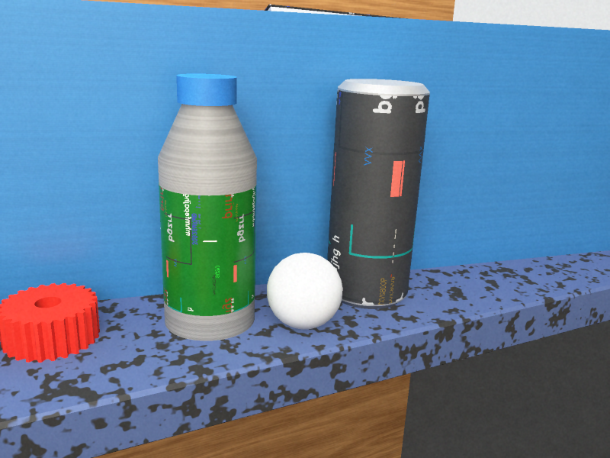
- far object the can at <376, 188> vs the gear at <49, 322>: can
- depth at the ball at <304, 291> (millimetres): 300
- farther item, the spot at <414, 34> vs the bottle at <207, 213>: spot at <414, 34>
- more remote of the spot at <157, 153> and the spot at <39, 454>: spot at <157, 153>
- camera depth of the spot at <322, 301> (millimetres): 302
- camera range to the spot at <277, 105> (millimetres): 342
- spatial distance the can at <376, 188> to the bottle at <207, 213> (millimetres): 98
